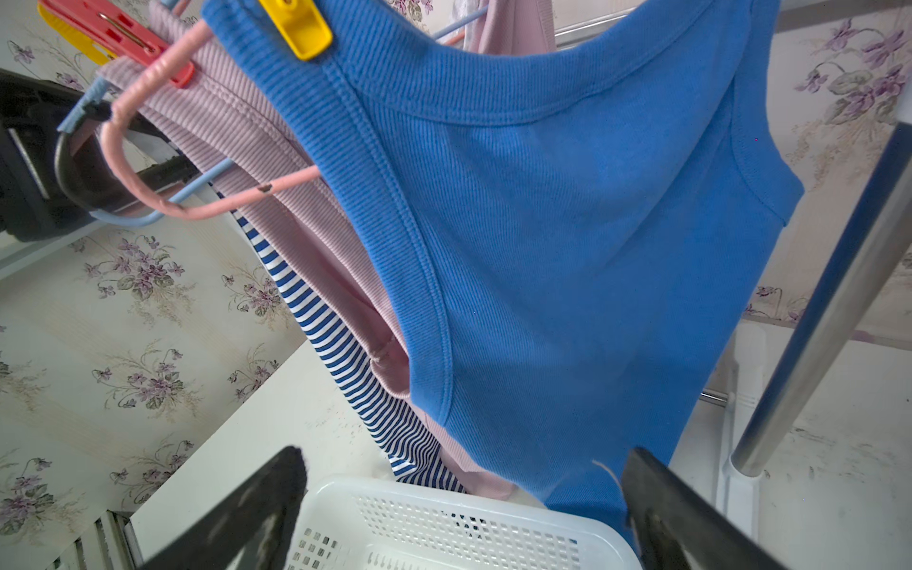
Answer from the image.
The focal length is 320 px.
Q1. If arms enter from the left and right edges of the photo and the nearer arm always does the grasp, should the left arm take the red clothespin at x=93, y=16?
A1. yes

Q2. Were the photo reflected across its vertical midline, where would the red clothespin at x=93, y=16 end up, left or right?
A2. right

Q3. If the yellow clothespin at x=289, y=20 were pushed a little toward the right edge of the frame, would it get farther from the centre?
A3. no

